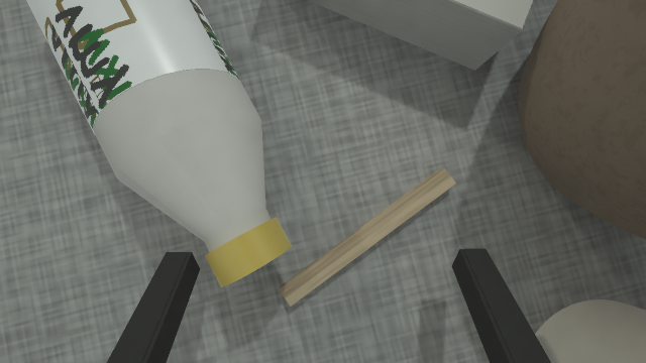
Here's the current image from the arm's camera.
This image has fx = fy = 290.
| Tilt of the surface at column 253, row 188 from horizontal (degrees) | 63° |
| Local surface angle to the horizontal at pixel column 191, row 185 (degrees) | 25° |
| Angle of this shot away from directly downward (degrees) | 4° |
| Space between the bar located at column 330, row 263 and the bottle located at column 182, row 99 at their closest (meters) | 0.017 meters |
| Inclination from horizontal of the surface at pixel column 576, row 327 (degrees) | 90° |
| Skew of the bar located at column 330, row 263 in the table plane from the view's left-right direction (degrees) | 36° |
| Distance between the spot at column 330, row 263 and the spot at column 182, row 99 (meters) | 0.092 meters |
